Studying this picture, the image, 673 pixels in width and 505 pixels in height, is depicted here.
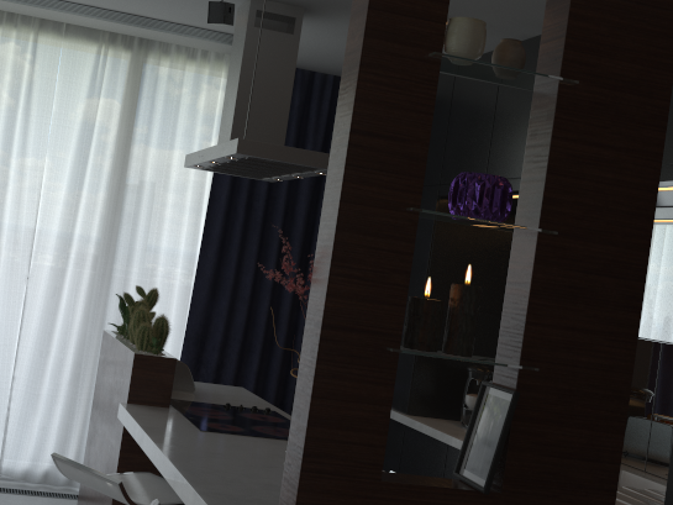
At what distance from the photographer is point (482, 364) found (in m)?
5.64

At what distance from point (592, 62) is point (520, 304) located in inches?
21.5

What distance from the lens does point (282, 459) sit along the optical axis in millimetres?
3620

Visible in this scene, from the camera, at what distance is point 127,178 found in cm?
608

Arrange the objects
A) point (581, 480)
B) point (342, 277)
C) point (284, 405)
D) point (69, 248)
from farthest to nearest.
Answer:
point (284, 405) > point (69, 248) > point (581, 480) > point (342, 277)

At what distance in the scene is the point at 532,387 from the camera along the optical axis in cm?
239

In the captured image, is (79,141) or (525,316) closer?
(525,316)

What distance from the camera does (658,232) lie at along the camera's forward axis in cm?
461

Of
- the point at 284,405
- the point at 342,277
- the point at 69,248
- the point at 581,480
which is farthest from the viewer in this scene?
the point at 284,405

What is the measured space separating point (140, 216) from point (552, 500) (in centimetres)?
410

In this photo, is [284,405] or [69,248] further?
[284,405]

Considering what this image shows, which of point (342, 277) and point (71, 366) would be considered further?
point (71, 366)

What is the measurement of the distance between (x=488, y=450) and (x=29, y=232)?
4078 millimetres

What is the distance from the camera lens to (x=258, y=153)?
420 centimetres

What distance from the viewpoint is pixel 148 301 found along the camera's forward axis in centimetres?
489

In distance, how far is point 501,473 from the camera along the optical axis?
7.80 feet

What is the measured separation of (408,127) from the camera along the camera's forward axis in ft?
7.48

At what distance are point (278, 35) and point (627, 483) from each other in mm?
2405

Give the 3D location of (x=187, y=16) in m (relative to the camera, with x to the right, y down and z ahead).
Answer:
(-0.74, -1.16, 5.32)

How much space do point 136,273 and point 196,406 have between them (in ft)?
5.75

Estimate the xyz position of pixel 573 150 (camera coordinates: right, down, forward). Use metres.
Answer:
(0.51, -0.22, 2.40)

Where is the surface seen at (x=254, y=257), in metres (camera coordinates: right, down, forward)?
(-0.47, 0.03, 6.23)

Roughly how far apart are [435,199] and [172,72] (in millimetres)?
1698
